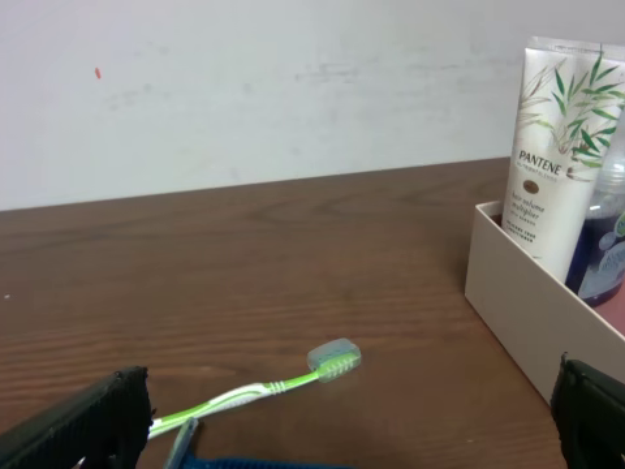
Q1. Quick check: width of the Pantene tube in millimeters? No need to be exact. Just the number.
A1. 54

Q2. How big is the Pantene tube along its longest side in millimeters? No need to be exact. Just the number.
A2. 129

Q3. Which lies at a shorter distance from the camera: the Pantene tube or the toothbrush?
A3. Pantene tube

